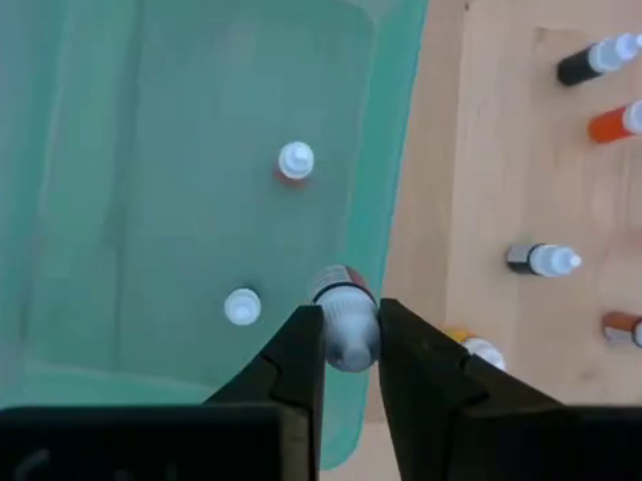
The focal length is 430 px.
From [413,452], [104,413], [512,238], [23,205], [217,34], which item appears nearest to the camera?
[104,413]

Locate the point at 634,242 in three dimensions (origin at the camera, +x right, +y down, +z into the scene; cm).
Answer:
(20.1, 0.1, 28.1)

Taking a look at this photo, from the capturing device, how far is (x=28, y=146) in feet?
0.737

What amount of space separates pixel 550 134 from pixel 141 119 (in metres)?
0.246

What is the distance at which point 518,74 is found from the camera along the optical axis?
0.889 feet

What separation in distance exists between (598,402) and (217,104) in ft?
0.972

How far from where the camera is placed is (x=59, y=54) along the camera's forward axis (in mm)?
229

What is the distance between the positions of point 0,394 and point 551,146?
34.8 centimetres

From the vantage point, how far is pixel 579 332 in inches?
10.78

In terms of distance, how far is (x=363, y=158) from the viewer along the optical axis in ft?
0.836

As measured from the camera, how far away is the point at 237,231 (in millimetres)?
243

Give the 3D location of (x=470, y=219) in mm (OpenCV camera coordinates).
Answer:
(90, -12, 264)

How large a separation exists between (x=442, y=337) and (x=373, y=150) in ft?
0.616

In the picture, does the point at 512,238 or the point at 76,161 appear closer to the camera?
the point at 76,161

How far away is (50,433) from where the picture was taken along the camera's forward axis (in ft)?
0.111

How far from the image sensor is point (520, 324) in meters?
0.268

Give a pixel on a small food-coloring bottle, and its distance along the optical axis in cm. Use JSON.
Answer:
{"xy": [344, 321], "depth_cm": 9.6}
